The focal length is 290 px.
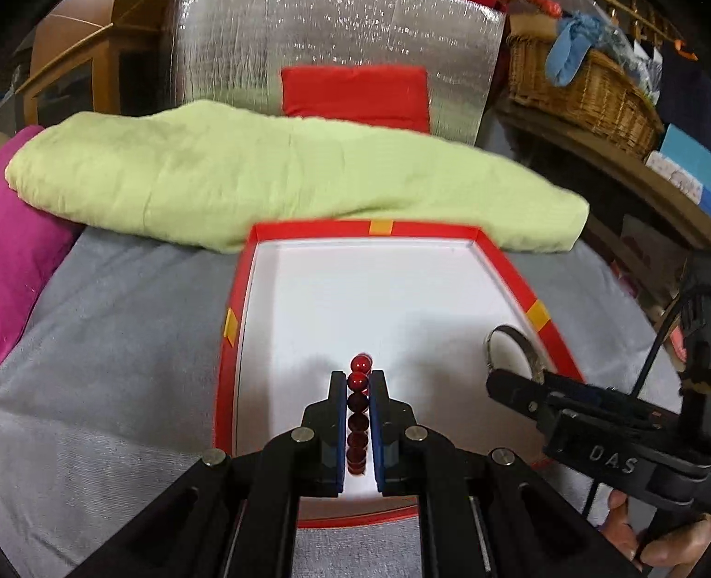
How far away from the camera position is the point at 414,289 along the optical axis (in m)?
0.261

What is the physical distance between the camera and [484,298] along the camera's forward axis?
265 mm

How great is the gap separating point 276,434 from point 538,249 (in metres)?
0.426

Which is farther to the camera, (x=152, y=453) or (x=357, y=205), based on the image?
(x=357, y=205)

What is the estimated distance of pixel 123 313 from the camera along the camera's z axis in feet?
0.657

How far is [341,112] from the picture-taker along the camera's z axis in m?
0.649

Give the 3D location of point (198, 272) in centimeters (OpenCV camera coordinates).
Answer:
(-15.8, -1.9, 25.7)

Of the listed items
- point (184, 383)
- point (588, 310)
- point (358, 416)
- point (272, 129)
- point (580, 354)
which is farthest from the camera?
point (272, 129)

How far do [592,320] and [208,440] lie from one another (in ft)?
1.428

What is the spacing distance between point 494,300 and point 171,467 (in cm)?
30.9

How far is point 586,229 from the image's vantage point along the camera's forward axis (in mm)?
646

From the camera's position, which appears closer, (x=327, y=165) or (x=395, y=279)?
(x=395, y=279)

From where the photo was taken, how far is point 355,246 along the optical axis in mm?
301

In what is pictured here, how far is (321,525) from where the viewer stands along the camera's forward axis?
10.1cm

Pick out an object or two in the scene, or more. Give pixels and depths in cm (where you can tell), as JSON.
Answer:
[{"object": "bangle", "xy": [521, 343]}, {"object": "silver foil panel", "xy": [335, 40]}, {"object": "magenta cushion", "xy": [15, 257]}, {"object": "red bead bracelet", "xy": [358, 422]}, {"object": "red-rimmed box", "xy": [510, 271], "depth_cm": 26.9}, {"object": "light green folded cloth", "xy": [261, 174], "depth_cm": 26.8}]

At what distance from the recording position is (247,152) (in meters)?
0.276

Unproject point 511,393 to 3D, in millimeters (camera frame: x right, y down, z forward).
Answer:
(85, 56, 130)

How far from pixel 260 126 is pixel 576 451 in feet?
1.588
